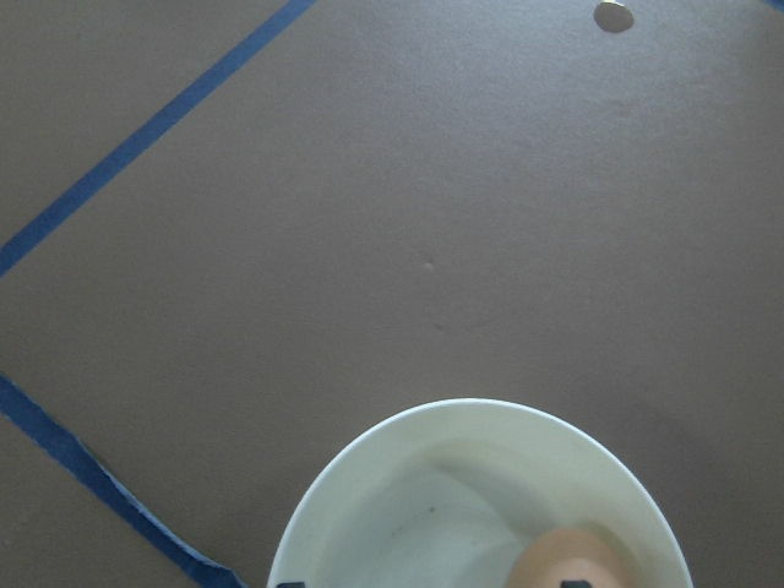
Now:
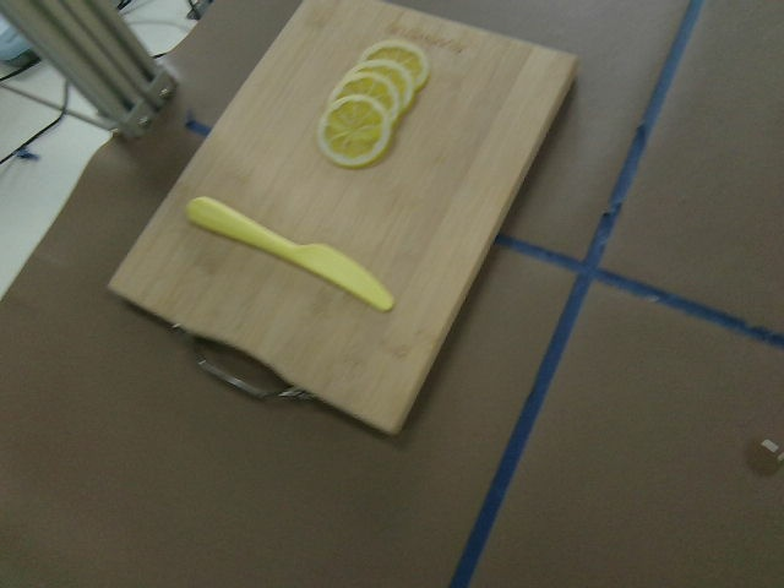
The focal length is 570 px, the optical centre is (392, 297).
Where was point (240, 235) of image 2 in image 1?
out of view
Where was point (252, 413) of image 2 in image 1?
out of view
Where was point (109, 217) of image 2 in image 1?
out of view
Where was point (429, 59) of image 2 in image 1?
out of view
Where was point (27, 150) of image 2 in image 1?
out of view
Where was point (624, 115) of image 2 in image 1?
out of view
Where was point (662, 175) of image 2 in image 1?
out of view
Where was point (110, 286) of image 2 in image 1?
out of view
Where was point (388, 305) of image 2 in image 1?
out of view
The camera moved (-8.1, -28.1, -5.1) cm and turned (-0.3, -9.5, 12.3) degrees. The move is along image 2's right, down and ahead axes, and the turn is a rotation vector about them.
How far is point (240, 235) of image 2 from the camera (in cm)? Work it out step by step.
In image 1: out of view, so can't triangulate
Depth ~ 41.5 cm
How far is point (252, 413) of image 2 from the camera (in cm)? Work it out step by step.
In image 1: out of view, so can't triangulate
Depth ~ 39.0 cm
